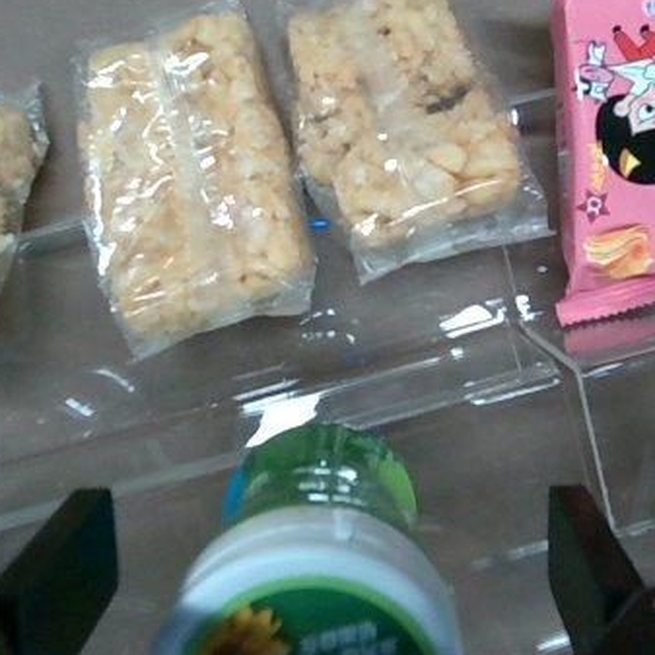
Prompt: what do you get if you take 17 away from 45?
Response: you get 28.

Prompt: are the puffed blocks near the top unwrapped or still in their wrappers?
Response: they're still sealed in their clear wrappers.

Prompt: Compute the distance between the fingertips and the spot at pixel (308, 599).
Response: Looks like 0.035 m.

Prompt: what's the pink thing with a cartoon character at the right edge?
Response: it looks like a small packet of snacks.

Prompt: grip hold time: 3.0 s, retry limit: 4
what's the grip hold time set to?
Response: the grip hold time is 3.0 s.

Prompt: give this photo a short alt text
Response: gripper above packaged items in clear trays

